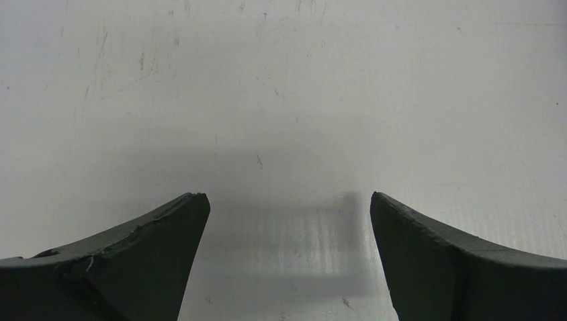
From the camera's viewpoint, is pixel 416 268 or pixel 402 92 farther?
pixel 402 92

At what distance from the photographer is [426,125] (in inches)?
7.23

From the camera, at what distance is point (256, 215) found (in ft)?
0.541

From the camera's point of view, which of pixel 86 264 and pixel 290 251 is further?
pixel 290 251

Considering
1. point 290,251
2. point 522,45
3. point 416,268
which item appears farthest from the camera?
point 522,45

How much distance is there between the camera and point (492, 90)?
19.3 cm

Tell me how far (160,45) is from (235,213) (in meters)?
0.123

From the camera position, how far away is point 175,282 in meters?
0.111

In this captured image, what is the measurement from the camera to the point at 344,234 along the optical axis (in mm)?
163

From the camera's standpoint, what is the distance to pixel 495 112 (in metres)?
0.189

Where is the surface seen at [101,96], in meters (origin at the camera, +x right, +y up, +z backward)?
(-0.113, 0.040, -0.182)

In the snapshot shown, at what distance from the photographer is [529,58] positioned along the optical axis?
20.0cm

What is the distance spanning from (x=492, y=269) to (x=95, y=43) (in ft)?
0.777

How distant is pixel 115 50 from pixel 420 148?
206mm

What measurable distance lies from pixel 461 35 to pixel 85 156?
260 mm

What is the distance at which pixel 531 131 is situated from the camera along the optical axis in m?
0.186

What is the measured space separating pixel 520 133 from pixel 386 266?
0.140m

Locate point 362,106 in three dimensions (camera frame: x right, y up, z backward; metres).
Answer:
(0.051, 0.035, -0.186)

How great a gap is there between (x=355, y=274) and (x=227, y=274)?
0.227 ft

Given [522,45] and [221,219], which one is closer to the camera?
[221,219]

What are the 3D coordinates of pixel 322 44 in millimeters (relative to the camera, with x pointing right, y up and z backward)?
(27, 79, -199)

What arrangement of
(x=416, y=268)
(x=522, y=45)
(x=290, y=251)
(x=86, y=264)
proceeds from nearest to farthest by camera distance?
(x=86, y=264) → (x=416, y=268) → (x=290, y=251) → (x=522, y=45)

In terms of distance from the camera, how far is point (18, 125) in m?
0.176
